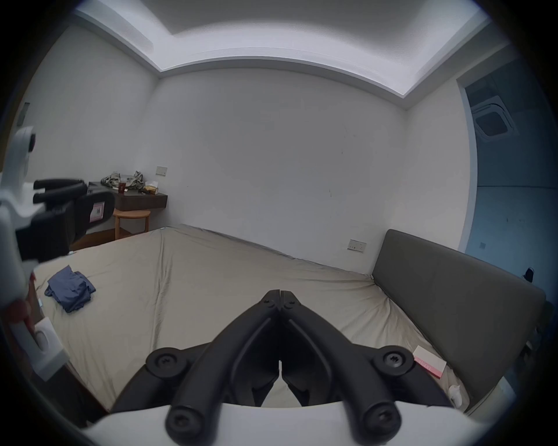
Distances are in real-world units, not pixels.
Input: Judging from the image, how far is the point at <310, 247> from the point at <168, 166>?
Output: Around 1.73 meters.
Input: Am I right that the point at <333, 322> is closer to the camera than the point at <276, 167>, or not? True or false?
Output: True
Input: What is the depth value of the point at <421, 211>?
Output: Approximately 0.99 meters.
Input: The point at <421, 211> from the point at <191, 187>, distance?
Output: About 2.10 meters, straight-line.
Input: How far away does the point at <363, 191> sit from the point where this was shot?
Output: Roughly 1.38 meters.
Input: Find the depth of the point at <310, 247>.
Output: About 1.49 meters from the camera.
Input: How far away does the point at <168, 166> sit from the point where this was shot?
Output: About 1.50 meters.
